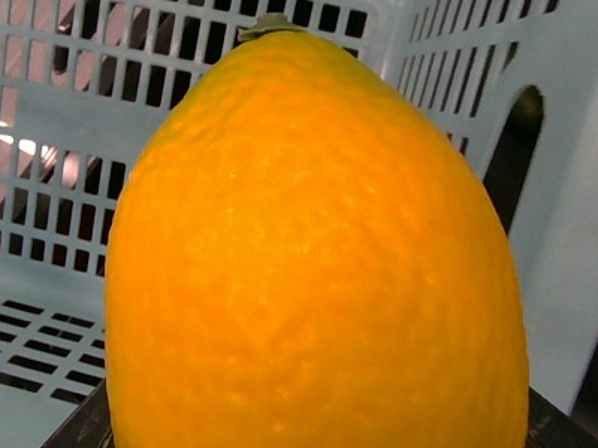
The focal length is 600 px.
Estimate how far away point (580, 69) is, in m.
0.12
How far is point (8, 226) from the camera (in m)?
0.35
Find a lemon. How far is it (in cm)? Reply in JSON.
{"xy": [319, 375], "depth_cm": 6.1}
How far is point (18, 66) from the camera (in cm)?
32.7
